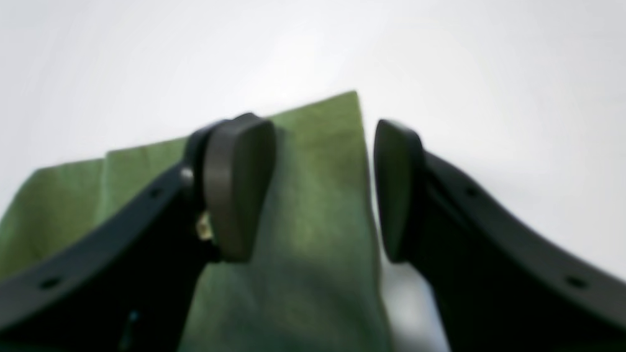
1. Estimate depth: the spot at (x=288, y=112). Give it in cm. Tell me briefly.
Estimated at 13.8 cm.
2. What depth does the camera see the spot at (x=90, y=144) at, in cm? Tell me briefly.
Depth: 17.4 cm.
3. Which is closer to the camera if you compare the spot at (x=263, y=77) and the spot at (x=566, y=158)? Answer in a sentence.
The spot at (x=566, y=158) is in front.
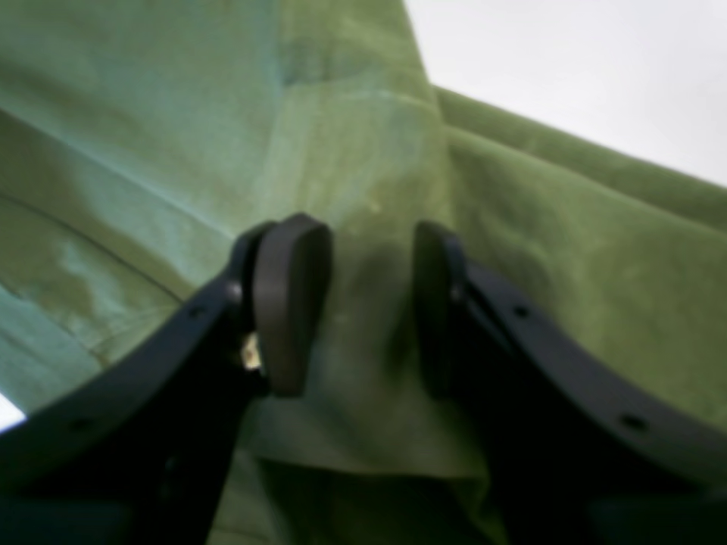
4. Estimate depth: the spot at (x=368, y=98). Give it in cm. Tell me briefly.
Estimated at 13.0 cm.
5. What depth does the camera see the spot at (x=459, y=87) at, in cm? Tell me briefly.
Depth: 13.9 cm.
6. Which is closer to the camera if you compare the spot at (x=197, y=135) and the spot at (x=663, y=297)? Answer in a sentence.
The spot at (x=663, y=297) is in front.
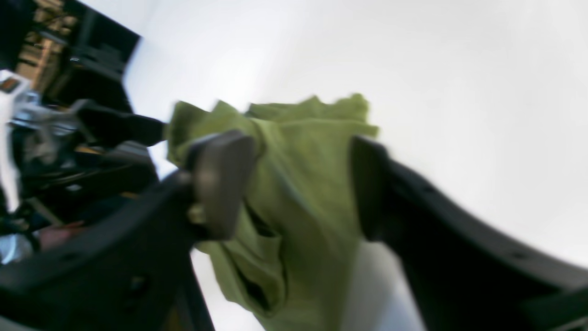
7. Estimate depth: the spot at (x=407, y=309). Give it in cm. Tell me briefly.
Estimated at 18.6 cm.
8. What depth does the camera see the spot at (x=573, y=85) at, in cm? Tell me briefly.
Depth: 16.0 cm.
9. Which is closer to the camera if you compare the spot at (x=500, y=76) and the spot at (x=367, y=49)? Answer in a sentence.
The spot at (x=500, y=76) is in front.
